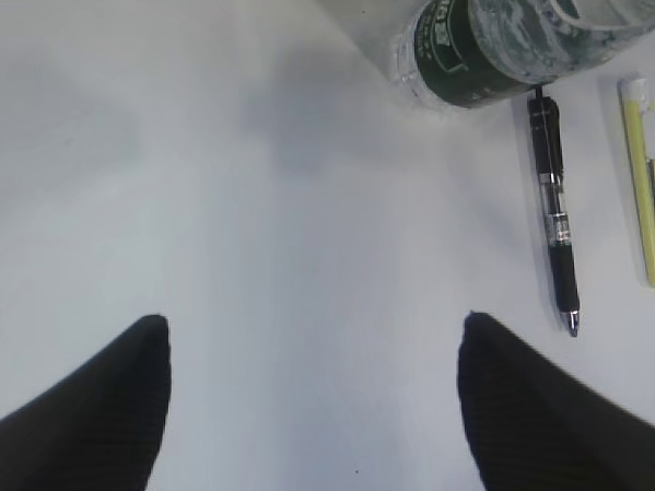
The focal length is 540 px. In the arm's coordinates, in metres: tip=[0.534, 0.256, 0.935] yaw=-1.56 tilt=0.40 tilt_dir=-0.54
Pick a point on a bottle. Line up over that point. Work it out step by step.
Bottle: at (510, 28)
Going straight down, the gripper lands at: (242, 263)
Offset right in the picture ≈ 0.081 m
Offset up in the picture ≈ 0.093 m
Picture right, in the arm's axes = (cos(yaw), sin(yaw)) = (cos(-1.56), sin(-1.56)) = (0.011, -1.000)
Picture up, in the arm's axes = (-sin(yaw), cos(yaw)) = (1.000, 0.011)
Move = offset right × picture right + offset up × picture up = 0.081 × (0.011, -1.000) + 0.093 × (1.000, 0.011) = (0.094, -0.080) m
New position = tip + move = (0.534, 0.256) + (0.094, -0.080) = (0.628, 0.176) m
Length of the move = √(0.094² + (-0.080)²) = 0.123 m
Lined up before the move (within 0.02 m)? 0.123 ≥ 0.02, so no
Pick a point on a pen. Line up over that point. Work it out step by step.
Pen: at (544, 113)
Going straight down, the gripper lands at: (242, 263)
Offset right in the picture ≈ 0.168 m
Offset up in the picture ≈ 0.082 m
Picture right, in the arm's axes = (cos(yaw), sin(yaw)) = (cos(-1.56), sin(-1.56)) = (0.011, -1.000)
Picture up, in the arm's axes = (-sin(yaw), cos(yaw)) = (1.000, 0.011)
Move = offset right × picture right + offset up × picture up = 0.168 × (0.011, -1.000) + 0.082 × (1.000, 0.011) = (0.084, -0.167) m
New position = tip + move = (0.534, 0.256) + (0.084, -0.167) = (0.618, 0.089) m
Length of the move = √(0.084² + (-0.167)²) = 0.187 m
Lined up before the move (within 0.02 m)? 0.187 ≥ 0.02, so no
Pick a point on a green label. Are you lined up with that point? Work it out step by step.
Green label: at (456, 70)
Going straight down, the gripper lands at: (242, 263)
Offset right in the picture ≈ 0.083 m
Offset up in the picture ≈ 0.088 m
Picture right, in the arm's axes = (cos(yaw), sin(yaw)) = (cos(-1.56), sin(-1.56)) = (0.011, -1.000)
Picture up, in the arm's axes = (-sin(yaw), cos(yaw)) = (1.000, 0.011)
Move = offset right × picture right + offset up × picture up = 0.083 × (0.011, -1.000) + 0.088 × (1.000, 0.011) = (0.089, -0.082) m
New position = tip + move = (0.534, 0.256) + (0.089, -0.082) = (0.623, 0.174) m
Length of the move = √(0.089² + (-0.082)²) = 0.121 m
Lined up (within 0.02 m)? 0.121 ≥ 0.02, so no
